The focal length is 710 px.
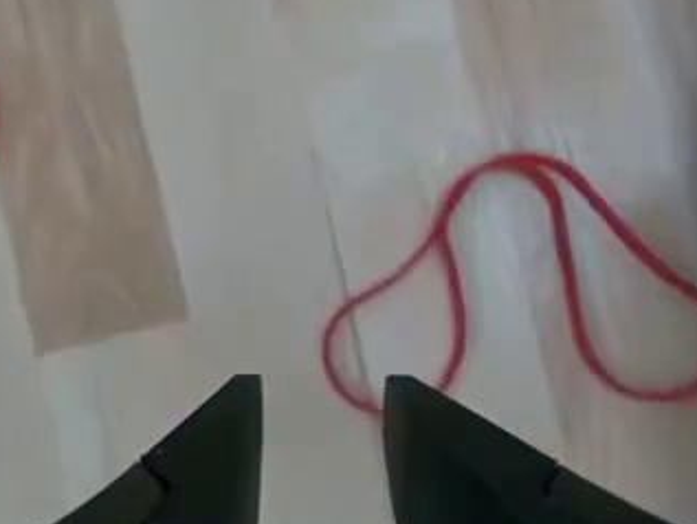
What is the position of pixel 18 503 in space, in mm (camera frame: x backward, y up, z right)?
(-191, -69, -94)

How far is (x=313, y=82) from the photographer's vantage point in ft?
0.63

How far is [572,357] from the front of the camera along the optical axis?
0.19m

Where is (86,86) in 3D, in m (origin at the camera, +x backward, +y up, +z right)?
(-0.194, 0.049, -0.074)

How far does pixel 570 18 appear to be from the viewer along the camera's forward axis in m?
0.19

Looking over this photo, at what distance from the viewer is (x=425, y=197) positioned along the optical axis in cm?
19.0

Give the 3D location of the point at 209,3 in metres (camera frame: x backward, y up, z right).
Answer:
(-0.194, 0.071, -0.038)

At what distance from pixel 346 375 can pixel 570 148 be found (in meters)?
0.08

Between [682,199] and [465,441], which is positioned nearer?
[465,441]

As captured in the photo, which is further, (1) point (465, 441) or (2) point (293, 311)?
(2) point (293, 311)

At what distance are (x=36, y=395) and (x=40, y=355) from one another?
0.037 ft

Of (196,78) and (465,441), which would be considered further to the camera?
(196,78)

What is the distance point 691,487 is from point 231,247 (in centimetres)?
13.0

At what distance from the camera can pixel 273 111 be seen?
19.2cm

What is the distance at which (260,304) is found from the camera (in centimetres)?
19.1

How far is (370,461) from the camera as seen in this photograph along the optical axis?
7.42 inches

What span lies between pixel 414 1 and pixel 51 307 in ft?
0.42

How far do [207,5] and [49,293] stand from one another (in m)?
0.09

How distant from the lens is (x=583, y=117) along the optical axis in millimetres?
190

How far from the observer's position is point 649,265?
0.19 m

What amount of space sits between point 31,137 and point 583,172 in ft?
0.49
